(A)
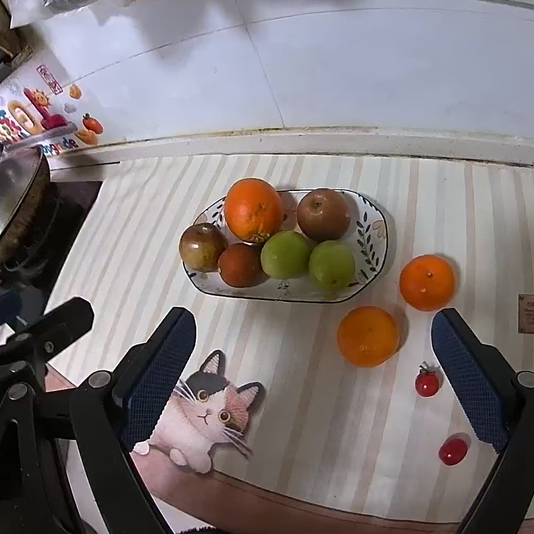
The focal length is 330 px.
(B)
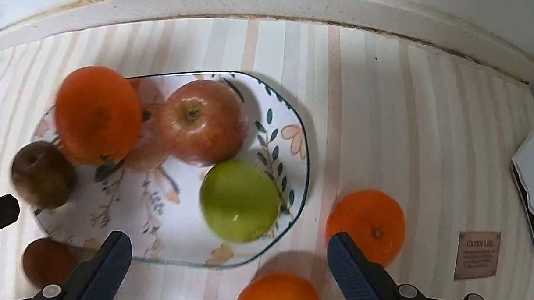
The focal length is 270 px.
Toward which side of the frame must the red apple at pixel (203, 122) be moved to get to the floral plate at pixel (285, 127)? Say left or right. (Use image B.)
right
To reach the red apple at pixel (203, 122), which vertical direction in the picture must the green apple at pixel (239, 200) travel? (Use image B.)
up
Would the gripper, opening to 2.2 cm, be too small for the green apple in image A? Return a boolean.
True
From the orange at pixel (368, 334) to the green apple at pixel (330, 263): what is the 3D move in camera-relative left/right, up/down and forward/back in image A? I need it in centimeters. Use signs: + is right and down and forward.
(-3.6, -6.7, 4.2)
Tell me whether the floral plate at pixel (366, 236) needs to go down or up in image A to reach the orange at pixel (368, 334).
down
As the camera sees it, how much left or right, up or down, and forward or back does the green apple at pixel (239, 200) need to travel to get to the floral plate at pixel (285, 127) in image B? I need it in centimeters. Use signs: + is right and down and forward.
(3.8, -5.2, 4.2)
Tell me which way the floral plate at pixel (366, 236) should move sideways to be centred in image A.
left
